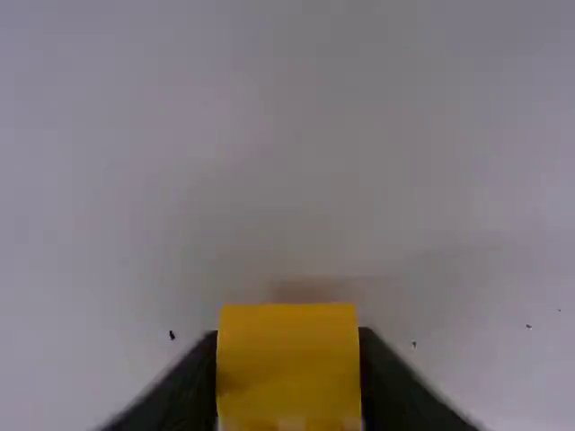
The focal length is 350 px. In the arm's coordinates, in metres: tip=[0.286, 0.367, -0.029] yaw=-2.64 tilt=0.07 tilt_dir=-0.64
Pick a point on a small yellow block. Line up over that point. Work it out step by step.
Small yellow block: at (287, 369)
Going straight down, the gripper lands at: (291, 348)
Offset right in the image ≈ 0.000 m
Offset up in the image ≈ 0.010 m, after correcting for the viewing angle (in raw pixels, the point is below the landing spot)
Image right, in the arm's axes = (cos(yaw), sin(yaw)) = (cos(-2.64), sin(-2.64)) = (-0.877, -0.481)
Image up, in the arm's axes = (-sin(yaw), cos(yaw)) = (0.481, -0.877)
Move = offset right · image right + offset up · image up = 0.000 · (-0.877, -0.481) + 0.010 · (0.481, -0.877) = (0.005, -0.009) m
Goal = tip + move = (0.286, 0.367) + (0.005, -0.009) = (0.291, 0.358) m
Distance to move = √(0.005² + (-0.009)²) = 0.010 m
Lined up to begin with (within 0.02 m)? 0.010 < 0.02, so yes
